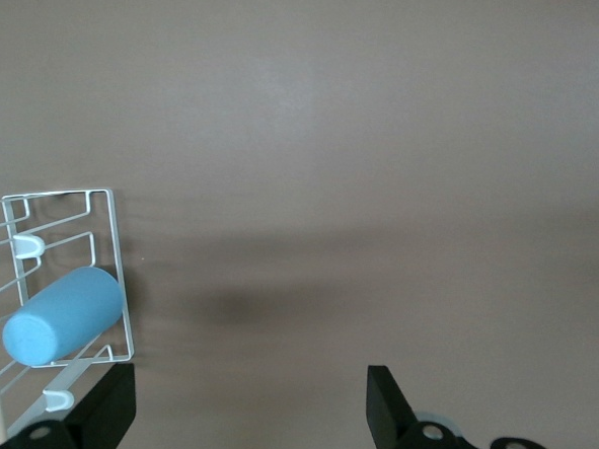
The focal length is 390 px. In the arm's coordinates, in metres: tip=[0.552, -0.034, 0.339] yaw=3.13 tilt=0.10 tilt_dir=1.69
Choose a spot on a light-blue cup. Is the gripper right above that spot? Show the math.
Light-blue cup: pixel (82, 304)
Going straight down, the gripper lands at: (266, 222)
Offset right in the image ≈ -0.185 m
Offset up in the image ≈ -0.058 m
Image right, in the arm's axes = (cos(yaw), sin(yaw)) = (cos(3.13), sin(3.13)) = (-1.000, 0.012)
Image up, in the arm's axes = (-sin(yaw), cos(yaw)) = (-0.012, -1.000)
Move = offset right × image right + offset up × image up = -0.185 × (-1.000, 0.012) + (-0.058) × (-0.012, -1.000) = (0.186, 0.056) m
Target = tip + move = (0.552, -0.034) + (0.186, 0.056) = (0.738, 0.022) m
Distance to move = √(0.186² + 0.056²) = 0.194 m
Lined up (within 0.02 m)? 0.194 ≥ 0.02, so no
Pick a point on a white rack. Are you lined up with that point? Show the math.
White rack: pixel (25, 244)
Going straight down, the gripper lands at: (266, 222)
Offset right in the image ≈ -0.210 m
Offset up in the image ≈ 0.014 m (as if seen from straight overhead; perspective puts the point's pixel below the landing spot)
Image right, in the arm's axes = (cos(yaw), sin(yaw)) = (cos(3.13), sin(3.13)) = (-1.000, 0.012)
Image up, in the arm's axes = (-sin(yaw), cos(yaw)) = (-0.012, -1.000)
Move = offset right × image right + offset up × image up = -0.210 × (-1.000, 0.012) + 0.014 × (-0.012, -1.000) = (0.210, -0.017) m
Target = tip + move = (0.552, -0.034) + (0.210, -0.017) = (0.762, -0.051) m
Distance to move = √(0.210² + (-0.017)²) = 0.211 m
Lined up (within 0.02 m)? 0.211 ≥ 0.02, so no
